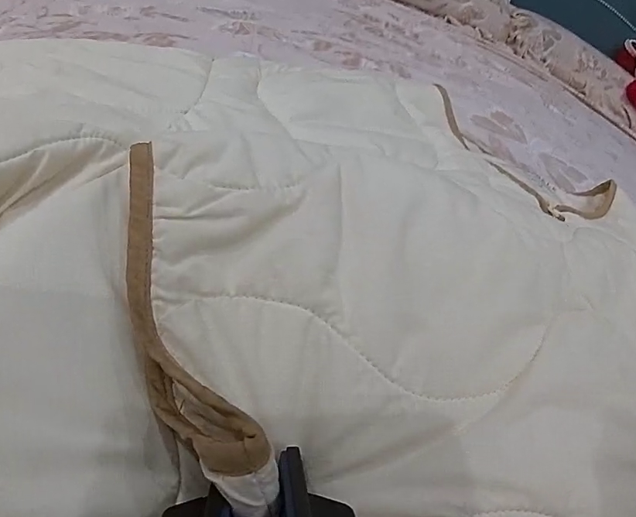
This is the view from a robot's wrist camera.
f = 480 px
more remote of the surface at (145,378) and the surface at (496,354): surface at (496,354)
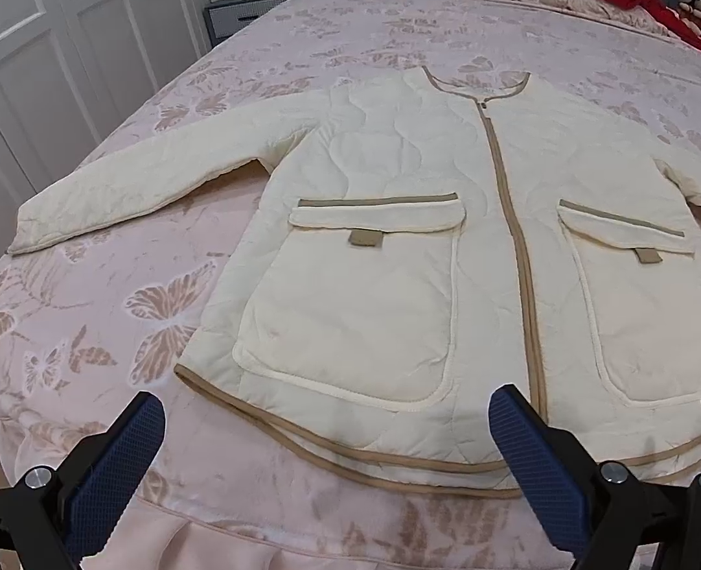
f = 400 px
more remote of the surface at (208,47) and the surface at (41,60): surface at (208,47)
